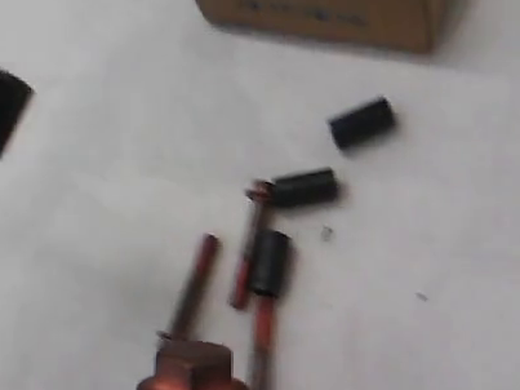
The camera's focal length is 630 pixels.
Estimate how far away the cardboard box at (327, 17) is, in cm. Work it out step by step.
Real span ≈ 15.0 cm
Endpoints: (204, 17), (447, 17)
Span in pixels = 447 - 204 = 243 px
Depth = focal length * real span / span in pixels = 630 * 15.0 / 243 = 38.9 cm
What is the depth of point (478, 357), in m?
0.31
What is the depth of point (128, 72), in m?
0.44
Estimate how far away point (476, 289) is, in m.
0.32
